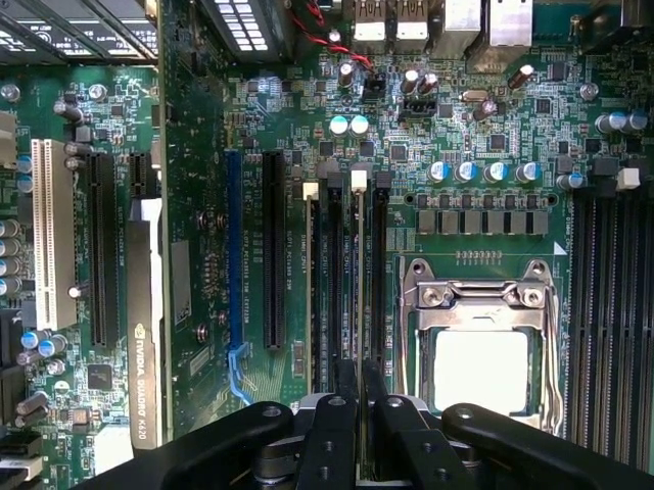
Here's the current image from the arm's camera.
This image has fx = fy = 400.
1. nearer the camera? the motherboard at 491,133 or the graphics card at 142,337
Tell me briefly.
The graphics card sits closer.
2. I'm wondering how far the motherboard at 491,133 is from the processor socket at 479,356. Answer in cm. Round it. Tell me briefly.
~10 cm
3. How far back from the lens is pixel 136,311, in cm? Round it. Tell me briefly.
It's 12 cm away.
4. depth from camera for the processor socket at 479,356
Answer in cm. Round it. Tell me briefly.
Looks like 18 cm.
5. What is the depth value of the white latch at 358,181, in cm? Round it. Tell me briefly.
Estimated at 17 cm.
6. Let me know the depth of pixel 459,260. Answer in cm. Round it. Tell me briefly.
Depth: 19 cm.
